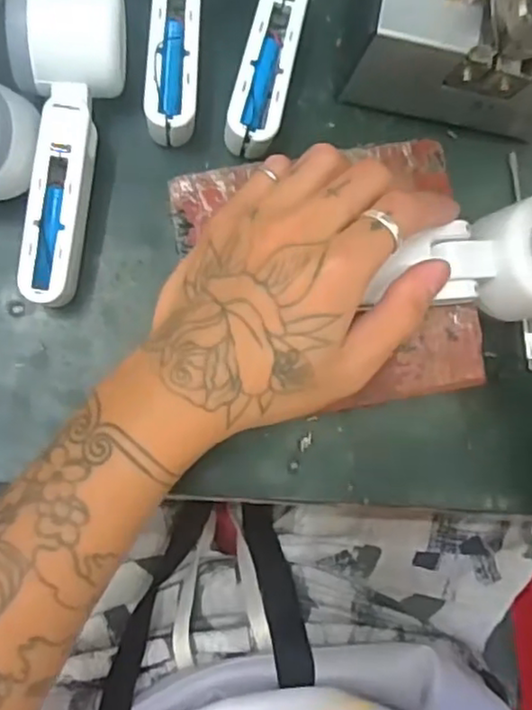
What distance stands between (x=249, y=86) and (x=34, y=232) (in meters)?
0.132

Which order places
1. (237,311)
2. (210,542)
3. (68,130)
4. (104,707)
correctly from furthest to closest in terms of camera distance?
(210,542), (104,707), (68,130), (237,311)

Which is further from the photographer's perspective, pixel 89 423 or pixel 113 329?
pixel 113 329

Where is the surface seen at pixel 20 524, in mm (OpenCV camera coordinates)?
(-104, 71, 275)

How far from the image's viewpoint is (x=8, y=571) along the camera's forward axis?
27.1 centimetres

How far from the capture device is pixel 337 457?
367 mm

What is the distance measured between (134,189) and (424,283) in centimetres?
16.8

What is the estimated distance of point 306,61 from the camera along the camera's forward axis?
380mm

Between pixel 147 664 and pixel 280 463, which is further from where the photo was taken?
pixel 147 664

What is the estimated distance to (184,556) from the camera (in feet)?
1.743

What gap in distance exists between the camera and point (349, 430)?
1.214 feet

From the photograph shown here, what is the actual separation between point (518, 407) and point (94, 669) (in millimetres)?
335

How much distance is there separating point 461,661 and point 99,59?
0.470 m

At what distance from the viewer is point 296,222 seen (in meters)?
0.271

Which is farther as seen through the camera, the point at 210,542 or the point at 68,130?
the point at 210,542

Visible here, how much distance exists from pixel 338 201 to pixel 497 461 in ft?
0.628

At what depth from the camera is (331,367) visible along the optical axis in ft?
0.923

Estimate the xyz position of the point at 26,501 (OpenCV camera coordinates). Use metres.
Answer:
(-0.104, 0.063, 0.281)

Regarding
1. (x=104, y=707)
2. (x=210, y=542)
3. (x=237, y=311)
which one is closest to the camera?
(x=237, y=311)

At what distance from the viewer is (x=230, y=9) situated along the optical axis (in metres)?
0.354

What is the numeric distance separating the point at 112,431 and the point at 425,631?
1.106 feet

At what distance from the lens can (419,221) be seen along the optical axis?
0.287 metres

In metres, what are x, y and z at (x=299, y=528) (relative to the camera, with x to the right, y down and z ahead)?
(0.027, 0.144, 0.559)
